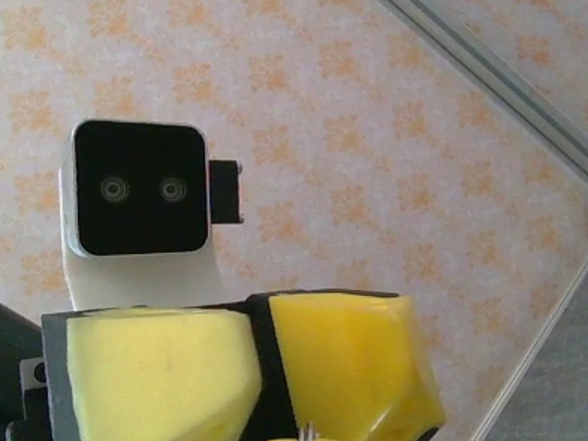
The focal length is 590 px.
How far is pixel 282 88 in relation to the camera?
744 millimetres

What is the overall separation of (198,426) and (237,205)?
11.3 cm

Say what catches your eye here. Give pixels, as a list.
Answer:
- wire (302, 437)

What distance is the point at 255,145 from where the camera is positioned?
73.4 centimetres

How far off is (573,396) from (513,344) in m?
0.199

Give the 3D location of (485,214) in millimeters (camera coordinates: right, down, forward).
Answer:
(261, -8, 790)

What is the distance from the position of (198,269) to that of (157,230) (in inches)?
0.72

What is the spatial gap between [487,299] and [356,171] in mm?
252

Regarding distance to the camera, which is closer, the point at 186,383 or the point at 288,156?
the point at 186,383

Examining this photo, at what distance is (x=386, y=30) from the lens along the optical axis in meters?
0.773

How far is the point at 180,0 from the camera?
724 millimetres

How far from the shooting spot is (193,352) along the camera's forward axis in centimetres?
10.2

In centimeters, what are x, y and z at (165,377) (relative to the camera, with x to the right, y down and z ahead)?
(-2.2, 2.8, 10.2)

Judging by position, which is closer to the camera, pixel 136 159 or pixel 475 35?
pixel 136 159

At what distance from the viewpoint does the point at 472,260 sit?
78.4 centimetres

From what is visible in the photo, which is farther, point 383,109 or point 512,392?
point 383,109

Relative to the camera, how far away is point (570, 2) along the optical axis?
617 mm

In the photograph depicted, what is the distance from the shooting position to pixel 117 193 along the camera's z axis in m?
0.178
